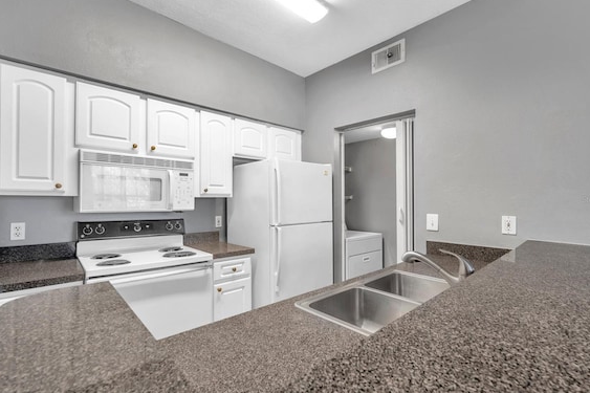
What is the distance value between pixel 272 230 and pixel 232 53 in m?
1.73

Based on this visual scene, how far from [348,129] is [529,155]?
5.02ft

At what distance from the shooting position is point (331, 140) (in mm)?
3044

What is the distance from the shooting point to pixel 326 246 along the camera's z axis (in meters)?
2.80

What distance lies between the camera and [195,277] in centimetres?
202

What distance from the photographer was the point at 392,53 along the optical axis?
8.25ft

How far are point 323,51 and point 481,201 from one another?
1.91 m

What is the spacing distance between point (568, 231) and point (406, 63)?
5.37ft

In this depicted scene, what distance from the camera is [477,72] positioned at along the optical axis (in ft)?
6.81

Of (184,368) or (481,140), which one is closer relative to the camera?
(184,368)

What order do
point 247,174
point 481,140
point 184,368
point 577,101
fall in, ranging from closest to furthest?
point 184,368, point 577,101, point 481,140, point 247,174

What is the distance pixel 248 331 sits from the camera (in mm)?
849

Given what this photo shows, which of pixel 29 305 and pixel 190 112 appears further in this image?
pixel 190 112

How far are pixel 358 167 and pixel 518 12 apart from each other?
8.90 ft

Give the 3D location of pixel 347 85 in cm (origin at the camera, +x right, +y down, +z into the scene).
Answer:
(51, -111, 288)

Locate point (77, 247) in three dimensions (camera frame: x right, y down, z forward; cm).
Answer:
(-159, 37, 200)

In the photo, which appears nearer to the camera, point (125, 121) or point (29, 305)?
point (29, 305)

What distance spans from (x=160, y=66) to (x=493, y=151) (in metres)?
2.55

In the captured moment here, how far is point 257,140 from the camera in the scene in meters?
2.87

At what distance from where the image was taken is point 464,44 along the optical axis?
84.0 inches

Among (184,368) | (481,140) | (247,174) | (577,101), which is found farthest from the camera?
(247,174)

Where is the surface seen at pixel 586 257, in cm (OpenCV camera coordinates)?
(129, 27, 132)

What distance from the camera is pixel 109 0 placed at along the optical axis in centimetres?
201
